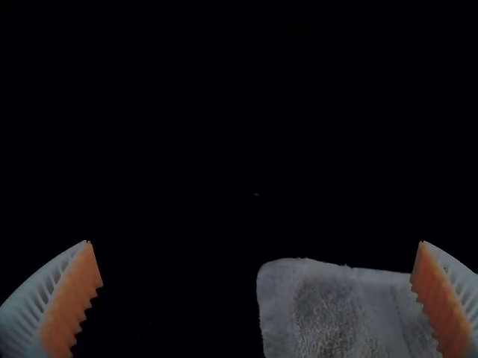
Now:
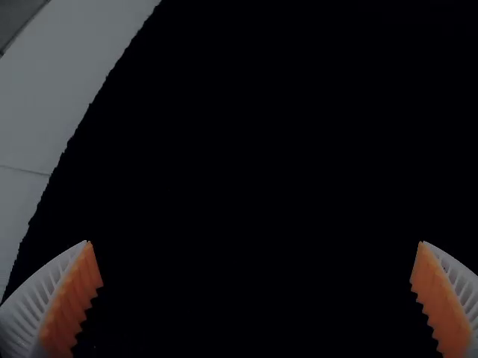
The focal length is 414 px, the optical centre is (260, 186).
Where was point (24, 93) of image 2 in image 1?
out of view
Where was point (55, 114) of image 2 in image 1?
out of view
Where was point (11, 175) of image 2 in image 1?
out of view
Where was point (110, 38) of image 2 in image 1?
out of view
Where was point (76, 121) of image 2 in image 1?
out of view
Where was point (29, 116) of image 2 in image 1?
out of view
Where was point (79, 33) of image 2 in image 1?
out of view
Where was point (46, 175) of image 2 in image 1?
out of view
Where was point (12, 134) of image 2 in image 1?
out of view
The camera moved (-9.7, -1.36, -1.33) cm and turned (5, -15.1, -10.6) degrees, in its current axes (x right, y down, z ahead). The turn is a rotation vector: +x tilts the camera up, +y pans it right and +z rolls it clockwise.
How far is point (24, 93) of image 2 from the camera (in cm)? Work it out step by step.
In image 1: out of view, so can't triangulate
Depth by eye ≈ 34.5 cm
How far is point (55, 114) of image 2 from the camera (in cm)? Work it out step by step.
In image 1: out of view, so can't triangulate
Depth by eye ≈ 32.5 cm
